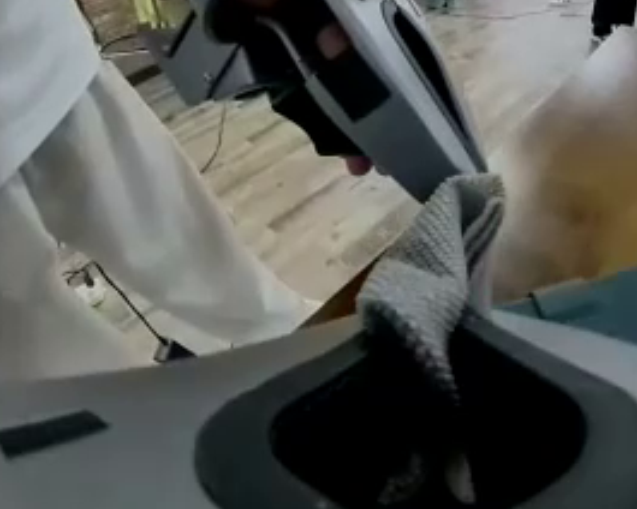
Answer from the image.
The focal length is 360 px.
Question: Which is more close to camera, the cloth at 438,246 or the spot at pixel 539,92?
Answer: cloth at 438,246

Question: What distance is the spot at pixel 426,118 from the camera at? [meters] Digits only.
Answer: 0.12

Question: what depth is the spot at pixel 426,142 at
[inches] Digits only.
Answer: 5

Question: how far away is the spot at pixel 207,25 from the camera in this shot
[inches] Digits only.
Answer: 5

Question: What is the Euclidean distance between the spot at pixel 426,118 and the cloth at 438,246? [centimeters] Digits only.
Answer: 5

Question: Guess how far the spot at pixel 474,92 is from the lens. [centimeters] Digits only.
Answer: 165

